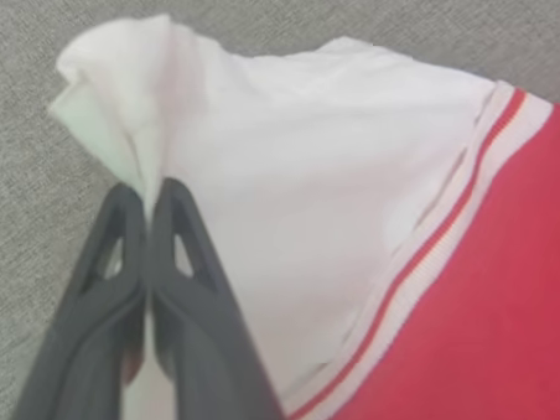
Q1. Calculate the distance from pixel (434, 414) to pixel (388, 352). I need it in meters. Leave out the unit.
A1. 0.021

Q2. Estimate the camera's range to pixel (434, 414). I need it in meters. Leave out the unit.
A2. 0.192

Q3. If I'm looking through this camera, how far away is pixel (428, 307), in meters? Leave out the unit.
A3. 0.200

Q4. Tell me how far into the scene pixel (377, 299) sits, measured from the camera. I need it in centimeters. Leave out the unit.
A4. 19.9

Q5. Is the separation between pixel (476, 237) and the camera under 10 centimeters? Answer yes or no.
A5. no

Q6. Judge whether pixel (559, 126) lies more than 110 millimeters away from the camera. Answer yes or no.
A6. yes

